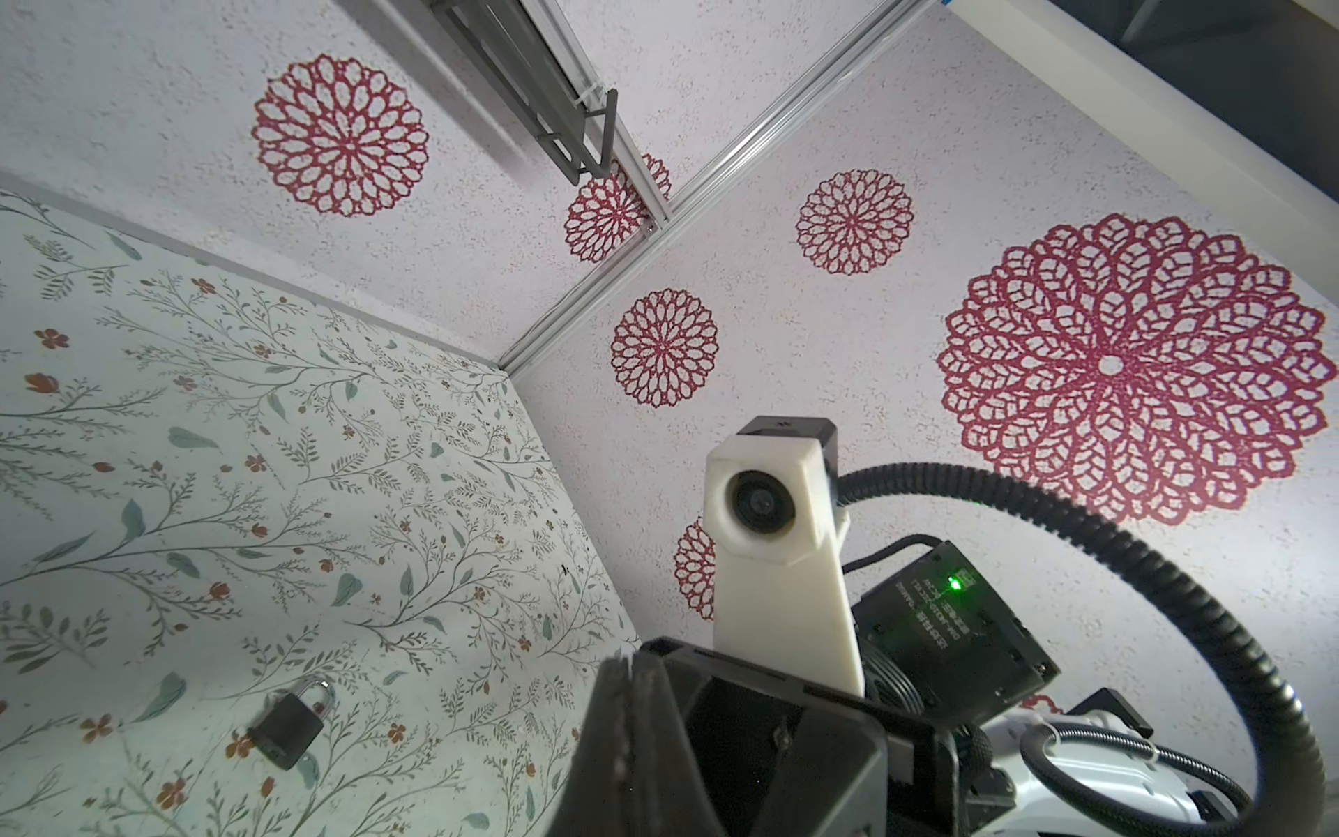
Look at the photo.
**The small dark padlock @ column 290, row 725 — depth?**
About 0.30m

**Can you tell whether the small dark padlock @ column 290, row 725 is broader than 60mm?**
Nope

